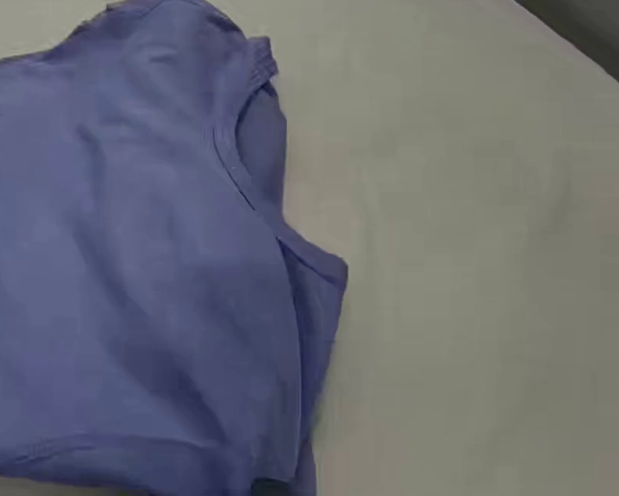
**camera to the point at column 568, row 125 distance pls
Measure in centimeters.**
39.0 centimeters

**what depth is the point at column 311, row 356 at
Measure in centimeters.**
17.8 centimeters

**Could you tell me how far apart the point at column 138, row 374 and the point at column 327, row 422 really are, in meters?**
0.079 meters

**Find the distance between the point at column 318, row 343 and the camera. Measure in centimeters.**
18.2 centimeters

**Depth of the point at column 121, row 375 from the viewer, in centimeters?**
15.7 centimeters

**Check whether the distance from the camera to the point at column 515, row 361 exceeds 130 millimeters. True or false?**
true

